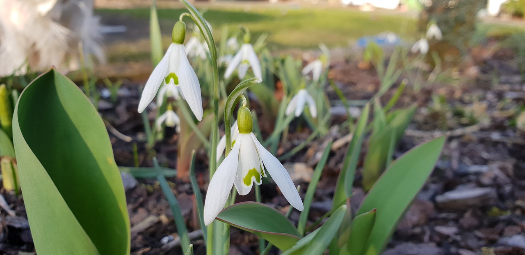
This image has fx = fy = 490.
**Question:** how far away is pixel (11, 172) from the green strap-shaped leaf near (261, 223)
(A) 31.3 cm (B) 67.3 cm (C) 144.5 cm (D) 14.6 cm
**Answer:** (D)

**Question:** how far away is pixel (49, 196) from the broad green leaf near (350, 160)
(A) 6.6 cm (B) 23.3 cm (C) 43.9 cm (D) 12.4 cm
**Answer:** (D)

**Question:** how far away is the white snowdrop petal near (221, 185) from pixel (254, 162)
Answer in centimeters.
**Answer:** 1.2 cm

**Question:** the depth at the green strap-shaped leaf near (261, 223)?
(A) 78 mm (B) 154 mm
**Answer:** (B)

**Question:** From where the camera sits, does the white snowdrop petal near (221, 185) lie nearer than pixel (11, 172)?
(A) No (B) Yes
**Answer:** (B)

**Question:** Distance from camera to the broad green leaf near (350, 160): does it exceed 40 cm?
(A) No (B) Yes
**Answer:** (A)

